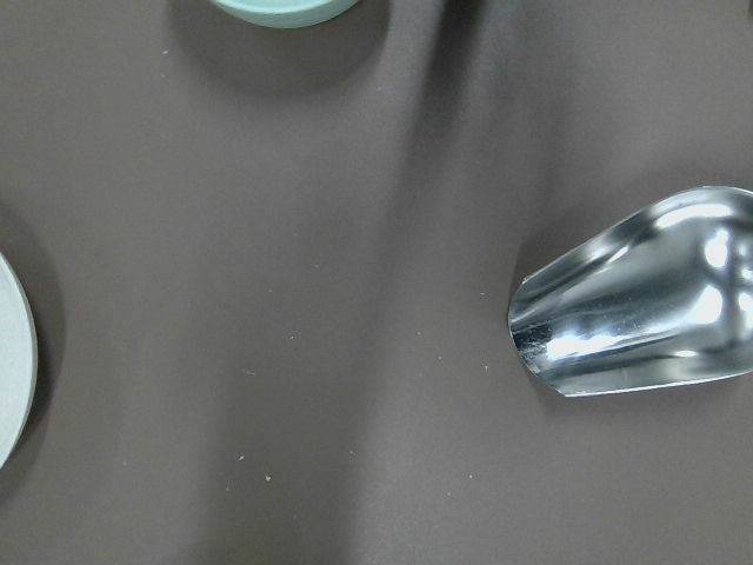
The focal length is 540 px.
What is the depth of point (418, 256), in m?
0.320
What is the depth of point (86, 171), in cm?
32.8
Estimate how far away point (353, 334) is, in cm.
32.0
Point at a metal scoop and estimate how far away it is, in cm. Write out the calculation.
Pixel: (641, 308)
Edges: (625, 219), (646, 389)
Size in the image = sqrt((646 - 625)^2 + (389 - 219)^2) = 171 px
Actual size ≈ 9.3 cm
Distance from the camera = focal length * actual size / size in the image = 540 * 9.3 / 171 = 29.4 cm
